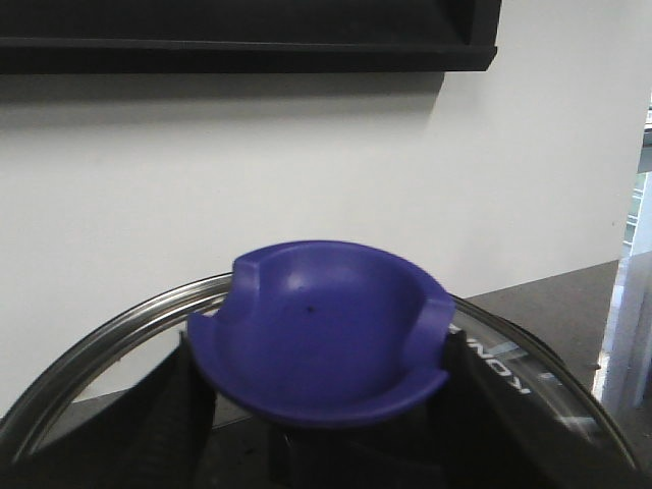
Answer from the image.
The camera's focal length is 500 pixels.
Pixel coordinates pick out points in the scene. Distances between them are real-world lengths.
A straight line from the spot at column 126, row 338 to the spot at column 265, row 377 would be 8.2 centimeters long.
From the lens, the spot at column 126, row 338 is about 17.0 centimeters away.
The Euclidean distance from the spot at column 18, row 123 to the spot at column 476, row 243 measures 52.1 centimeters.
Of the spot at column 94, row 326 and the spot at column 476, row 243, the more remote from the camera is the spot at column 476, row 243.
